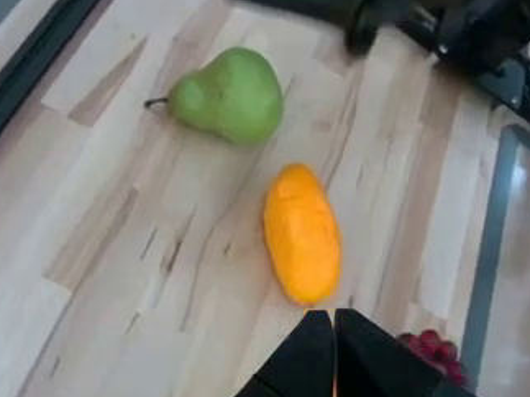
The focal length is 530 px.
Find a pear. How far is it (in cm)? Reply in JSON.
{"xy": [223, 99], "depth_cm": 40.5}
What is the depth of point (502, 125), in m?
0.621
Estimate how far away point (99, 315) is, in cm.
36.6
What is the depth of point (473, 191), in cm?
56.5
